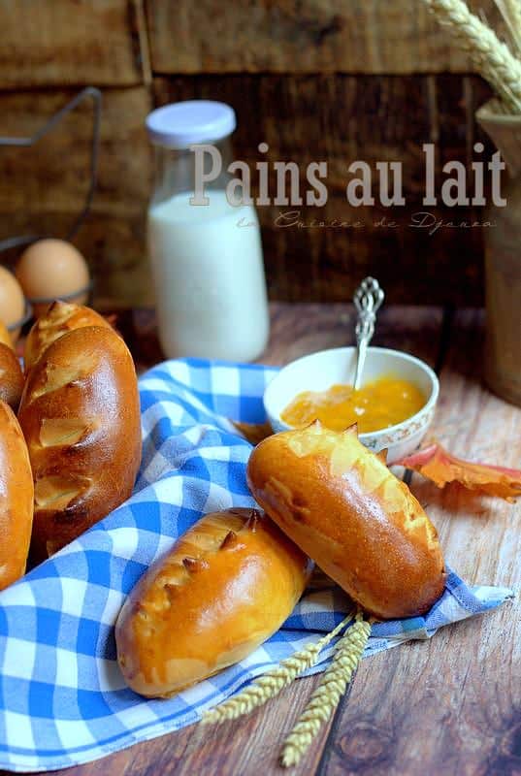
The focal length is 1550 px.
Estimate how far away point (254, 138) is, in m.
1.08
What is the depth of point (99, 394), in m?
0.80
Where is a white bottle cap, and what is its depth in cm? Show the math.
Pixel: (190, 123)
Endpoints: (146, 128), (234, 117)
Size in pixels = sqrt((234 - 146)^2 + (128 - 117)^2) = 89 px
Actual size: about 5.5 cm
Depth = focal length * actual size / size in pixels = 1550 * 5.5 / 89 = 95.8 cm
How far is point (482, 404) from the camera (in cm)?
96.4
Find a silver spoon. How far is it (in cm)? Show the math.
Pixel: (366, 320)
Endpoints: (356, 390), (371, 277)
Size in pixels = sqrt((371 - 356)^2 + (390 - 277)^2) = 114 px
Actual size: about 7.0 cm
Depth = focal length * actual size / size in pixels = 1550 * 7.0 / 114 = 95.2 cm
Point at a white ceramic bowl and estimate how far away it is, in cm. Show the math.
Pixel: (343, 372)
Endpoints: (276, 376), (435, 405)
Size in pixels = sqrt((435 - 276)^2 + (405 - 376)^2) = 162 px
Actual size: about 9.8 cm
Depth = focal length * actual size / size in pixels = 1550 * 9.8 / 162 = 93.8 cm
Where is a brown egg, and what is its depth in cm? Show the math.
Pixel: (52, 274)
Endpoints: (17, 264), (88, 283)
Size in pixels = sqrt((88 - 17)^2 + (283 - 264)^2) = 73 px
Actual size: about 5.0 cm
Depth = focal length * actual size / size in pixels = 1550 * 5.0 / 73 = 106.2 cm
